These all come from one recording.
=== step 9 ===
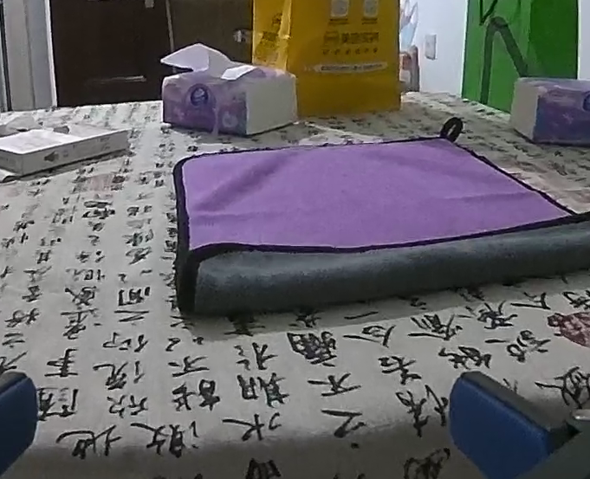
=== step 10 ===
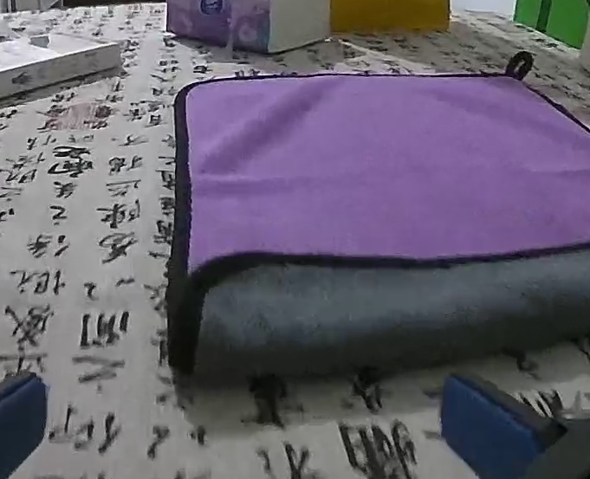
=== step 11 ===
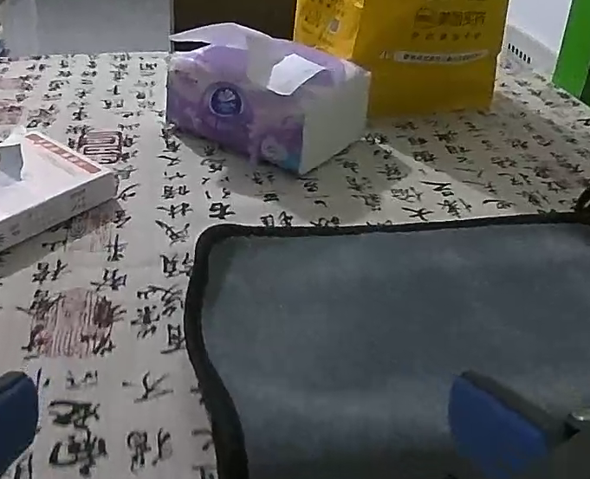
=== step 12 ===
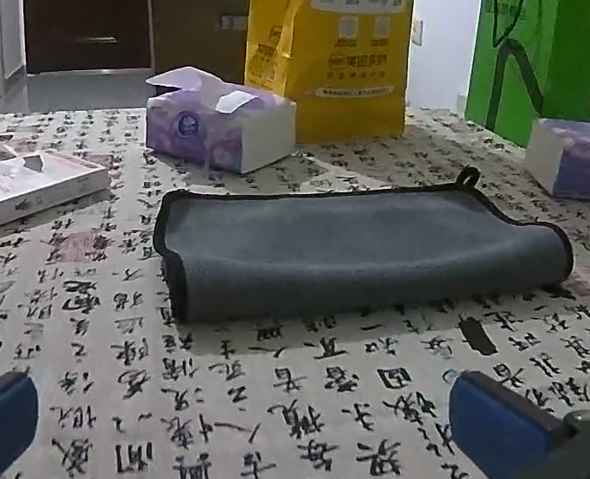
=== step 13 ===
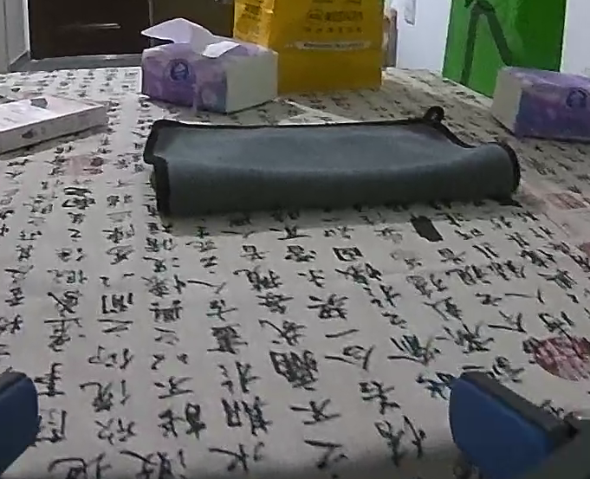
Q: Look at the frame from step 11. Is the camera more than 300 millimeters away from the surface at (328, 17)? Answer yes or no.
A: Yes.
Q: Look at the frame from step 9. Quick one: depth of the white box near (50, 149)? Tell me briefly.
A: Roughly 587 millimeters.
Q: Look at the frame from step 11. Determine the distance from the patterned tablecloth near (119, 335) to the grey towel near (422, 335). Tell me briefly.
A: Somewhere around 152 millimeters.
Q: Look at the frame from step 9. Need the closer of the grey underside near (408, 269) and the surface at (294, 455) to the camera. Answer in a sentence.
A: That would be the surface at (294, 455).
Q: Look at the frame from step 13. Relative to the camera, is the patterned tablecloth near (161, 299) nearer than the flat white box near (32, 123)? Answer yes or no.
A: Yes.
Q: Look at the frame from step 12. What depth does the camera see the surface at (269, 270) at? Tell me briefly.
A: Roughly 401 millimeters from the viewpoint.
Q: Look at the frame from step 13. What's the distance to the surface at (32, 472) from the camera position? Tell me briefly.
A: Close to 228 millimeters.
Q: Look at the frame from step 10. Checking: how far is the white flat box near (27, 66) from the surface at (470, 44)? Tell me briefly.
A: approx 446 millimeters
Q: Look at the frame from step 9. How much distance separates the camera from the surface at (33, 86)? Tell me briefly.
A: Estimated at 4246 millimeters.
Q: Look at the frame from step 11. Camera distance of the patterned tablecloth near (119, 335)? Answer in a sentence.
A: The depth is 318 millimeters.
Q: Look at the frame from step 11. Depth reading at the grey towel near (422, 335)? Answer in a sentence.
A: I'd say 315 millimeters.
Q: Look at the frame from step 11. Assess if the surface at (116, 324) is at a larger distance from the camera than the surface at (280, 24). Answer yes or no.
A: No.
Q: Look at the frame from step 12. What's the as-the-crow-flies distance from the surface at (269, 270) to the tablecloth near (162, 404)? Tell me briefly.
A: Somewhere around 116 millimeters.
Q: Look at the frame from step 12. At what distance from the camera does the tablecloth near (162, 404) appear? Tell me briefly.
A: Maybe 322 millimeters.
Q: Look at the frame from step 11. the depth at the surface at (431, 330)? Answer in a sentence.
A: It's about 318 millimeters away.
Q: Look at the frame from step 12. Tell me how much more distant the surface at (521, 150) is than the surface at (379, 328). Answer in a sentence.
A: The surface at (521, 150) is 382 millimeters farther back.
